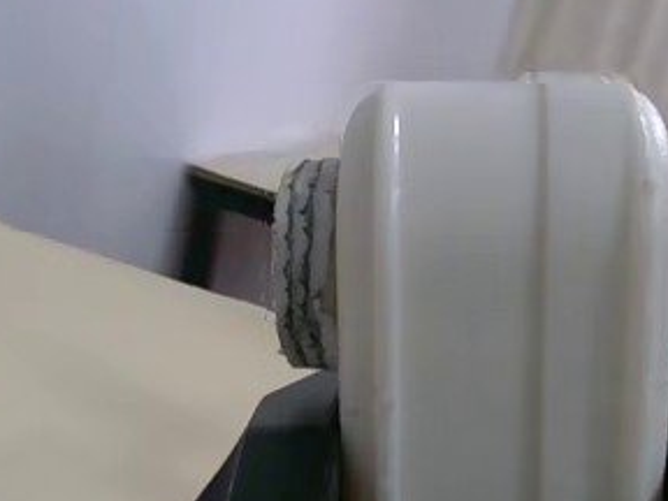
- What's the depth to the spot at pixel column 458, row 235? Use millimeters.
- Roughly 73 mm.
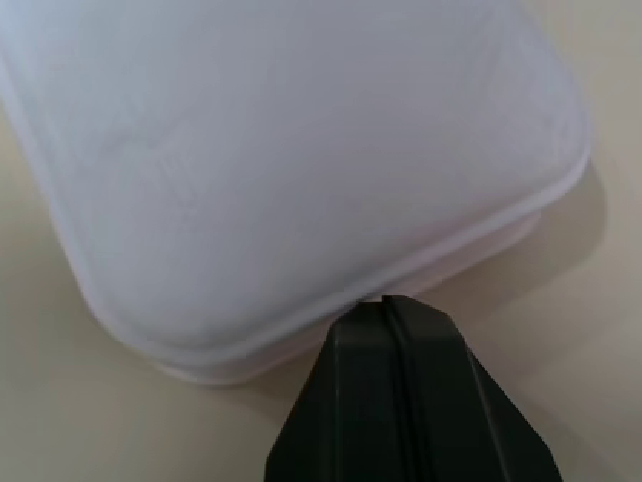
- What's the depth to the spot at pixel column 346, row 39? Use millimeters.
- Roughly 96 mm.
